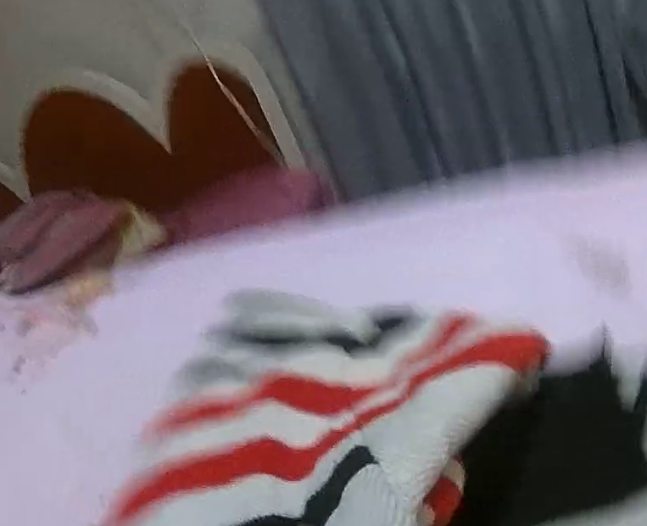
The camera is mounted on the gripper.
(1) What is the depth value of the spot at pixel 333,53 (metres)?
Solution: 1.49 m.
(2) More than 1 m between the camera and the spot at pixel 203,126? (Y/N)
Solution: Y
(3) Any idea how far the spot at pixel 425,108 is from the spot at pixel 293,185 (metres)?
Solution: Best guess: 0.41 m.
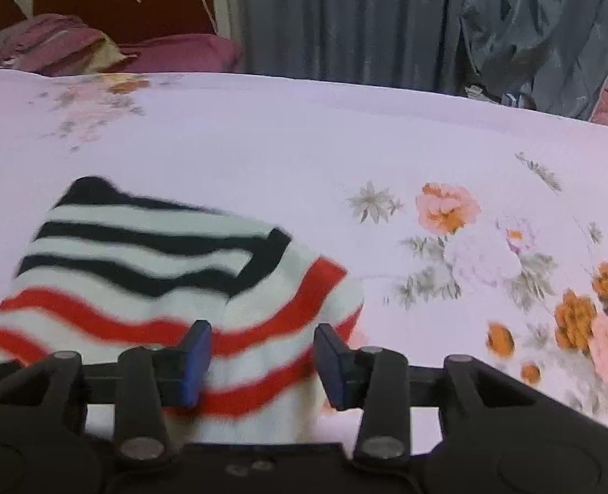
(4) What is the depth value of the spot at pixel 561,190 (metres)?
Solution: 0.34 m.
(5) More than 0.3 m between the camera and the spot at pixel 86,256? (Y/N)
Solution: N
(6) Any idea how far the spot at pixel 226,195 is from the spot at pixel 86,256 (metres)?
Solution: Best guess: 0.14 m.
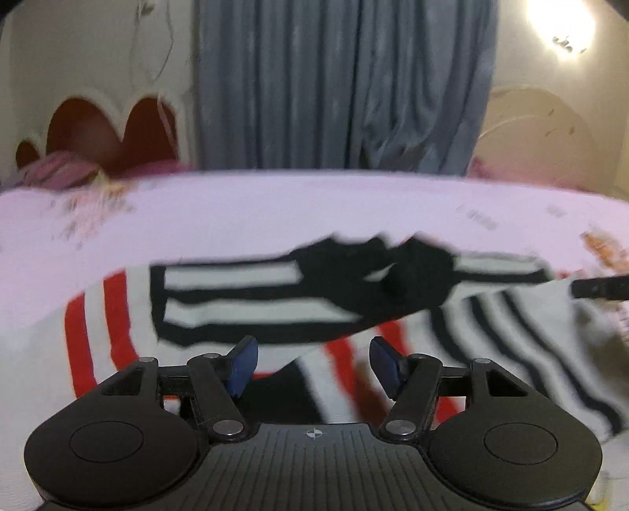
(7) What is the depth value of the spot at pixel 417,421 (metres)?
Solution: 0.06 m.
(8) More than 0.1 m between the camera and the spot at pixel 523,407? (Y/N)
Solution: N
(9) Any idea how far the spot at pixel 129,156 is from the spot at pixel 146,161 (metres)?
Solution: Best guess: 0.11 m.
